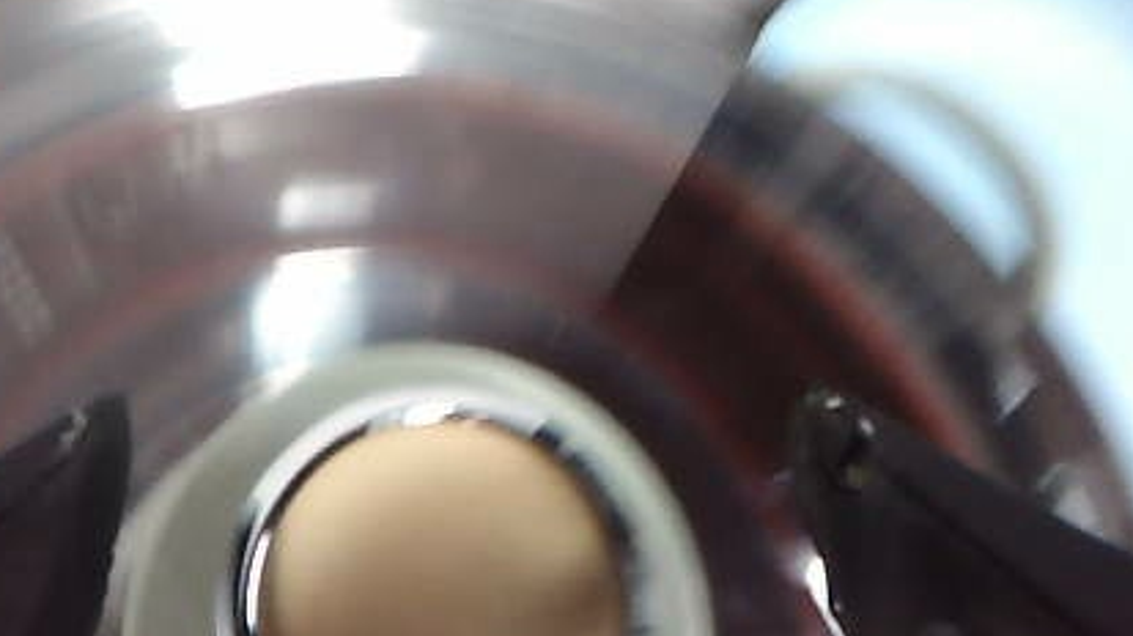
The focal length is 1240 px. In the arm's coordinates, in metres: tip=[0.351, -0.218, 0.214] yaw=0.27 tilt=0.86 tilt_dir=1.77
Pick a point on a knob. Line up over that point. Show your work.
Knob: at (432, 604)
Going straight down, the gripper lands at: (459, 448)
Gap right in the picture: about -0.003 m
Gap up in the picture: about -0.017 m
Picture right, in the arm's axes = (cos(yaw), sin(yaw)) = (cos(0.27), sin(0.27)) = (0.964, 0.267)
Picture up, in the arm's axes = (-sin(yaw), cos(yaw)) = (-0.267, 0.964)
Move = gap right * picture right + gap up * picture up = -0.003 * (0.964, 0.267) + (-0.017) * (-0.267, 0.964) = (0.002, -0.017) m
New position = tip + move = (0.351, -0.218) + (0.002, -0.017) = (0.353, -0.235) m
Distance to move = sqrt(0.002^2 + (-0.017)^2) = 0.017 m
Lined up already (within 0.02 m)? 0.017 < 0.02, so yes
